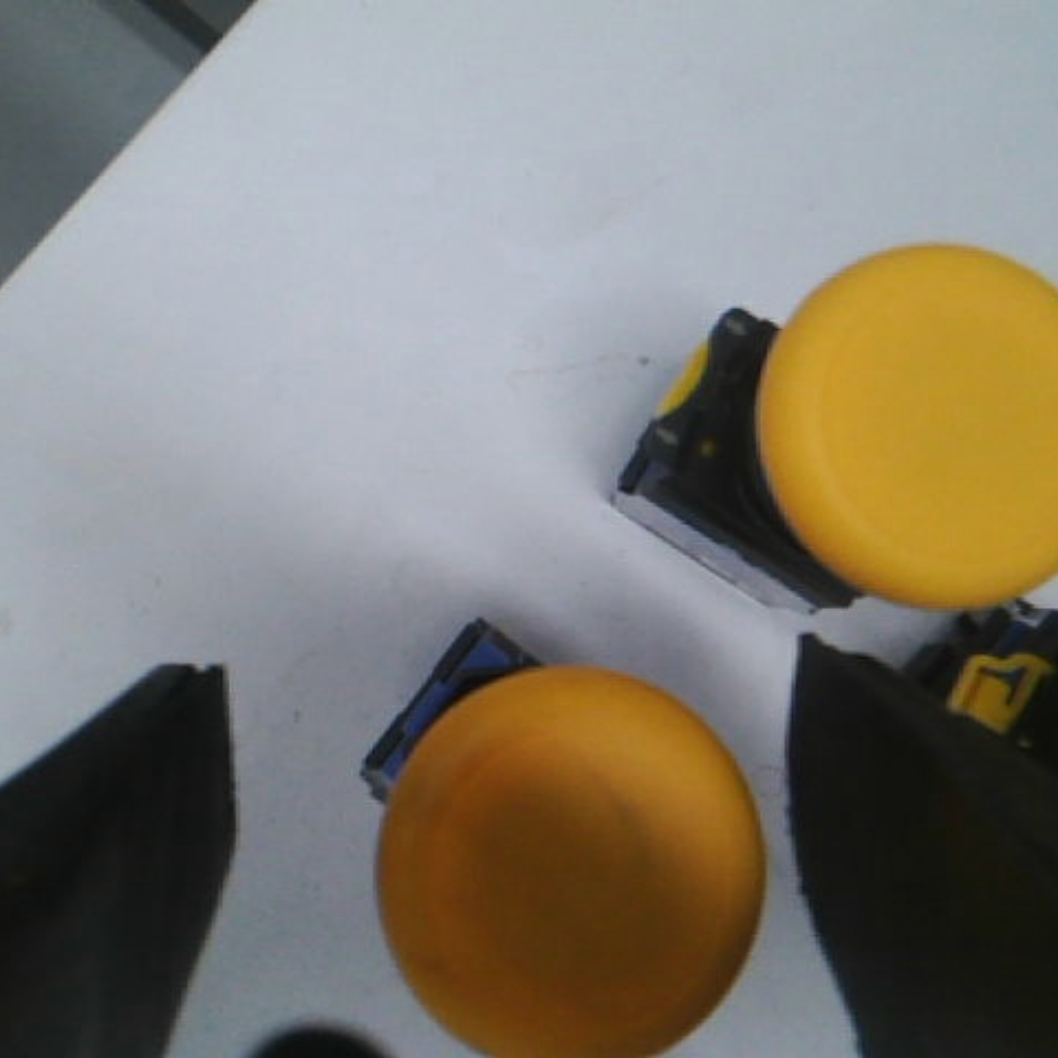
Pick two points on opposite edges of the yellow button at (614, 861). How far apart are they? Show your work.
Real size: about 3.9 cm
Edges: (378, 861), (765, 861)
Size in the image = 765 - 378 = 387 px
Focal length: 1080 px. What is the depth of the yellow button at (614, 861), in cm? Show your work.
Depth = focal length * real size / size in the image = 1080 * 3.9 / 387 = 10.9 cm
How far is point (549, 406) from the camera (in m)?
0.188
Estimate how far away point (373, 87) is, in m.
0.191
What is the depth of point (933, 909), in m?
0.091
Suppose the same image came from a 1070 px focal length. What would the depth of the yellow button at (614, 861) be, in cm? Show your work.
Depth = focal length * real size / size in the image = 1070 * 3.9 / 387 = 10.8 cm
